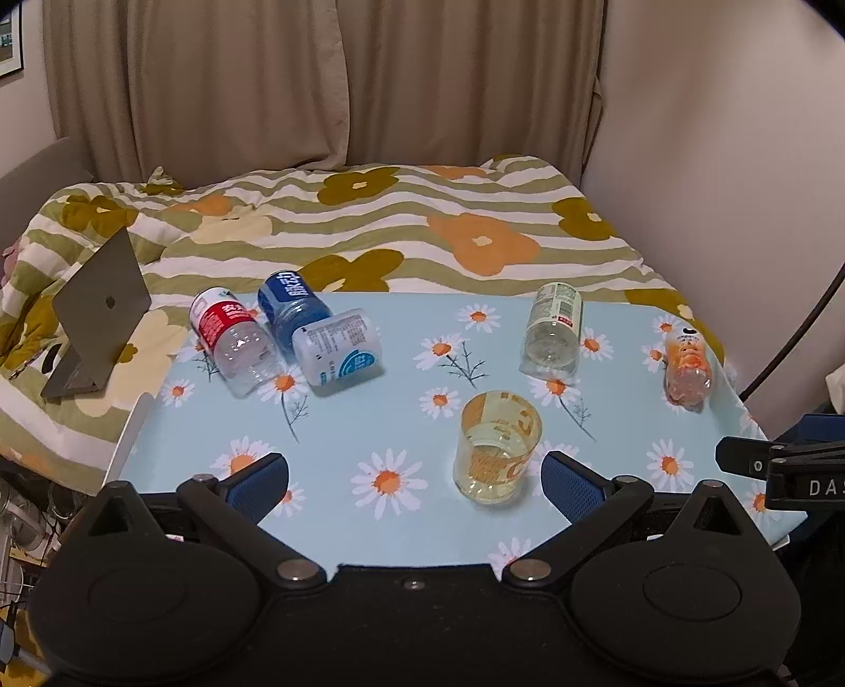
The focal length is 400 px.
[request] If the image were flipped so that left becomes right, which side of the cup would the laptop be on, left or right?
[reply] right
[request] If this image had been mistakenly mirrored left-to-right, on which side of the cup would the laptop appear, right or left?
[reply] right
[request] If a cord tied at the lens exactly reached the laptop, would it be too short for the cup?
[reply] no
